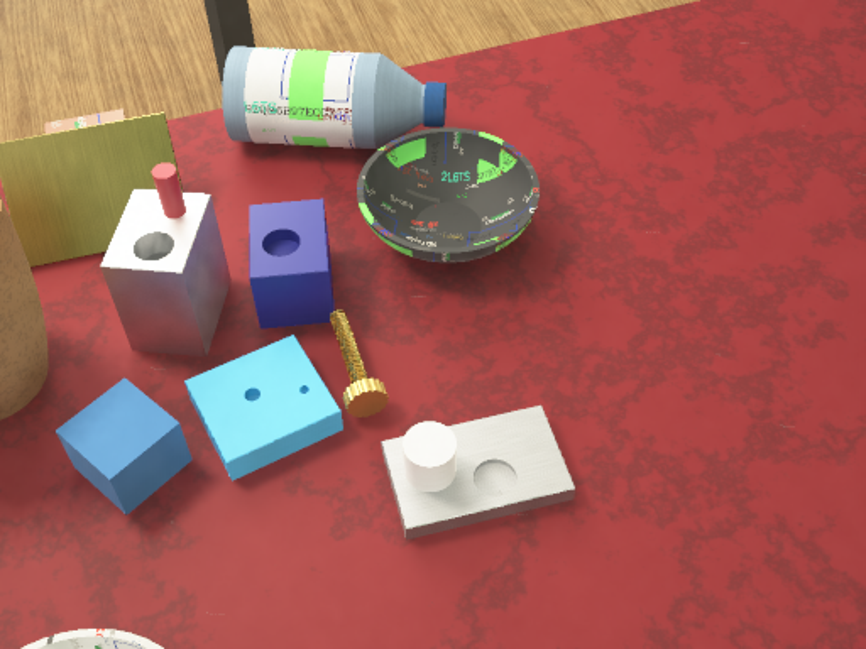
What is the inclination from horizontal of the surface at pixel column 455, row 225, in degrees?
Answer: 0
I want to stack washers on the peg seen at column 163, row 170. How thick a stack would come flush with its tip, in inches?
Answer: 1
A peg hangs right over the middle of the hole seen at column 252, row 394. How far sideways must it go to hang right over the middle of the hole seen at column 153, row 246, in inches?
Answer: 3
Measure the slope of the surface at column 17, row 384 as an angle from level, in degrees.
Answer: 78
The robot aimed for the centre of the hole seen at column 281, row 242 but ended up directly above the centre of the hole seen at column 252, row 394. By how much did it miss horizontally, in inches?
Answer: 4
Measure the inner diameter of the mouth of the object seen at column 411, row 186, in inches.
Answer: 4
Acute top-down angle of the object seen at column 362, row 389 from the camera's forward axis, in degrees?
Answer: 17
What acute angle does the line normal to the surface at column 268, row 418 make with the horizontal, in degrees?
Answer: 90
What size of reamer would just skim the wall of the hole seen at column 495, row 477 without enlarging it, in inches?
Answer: 1
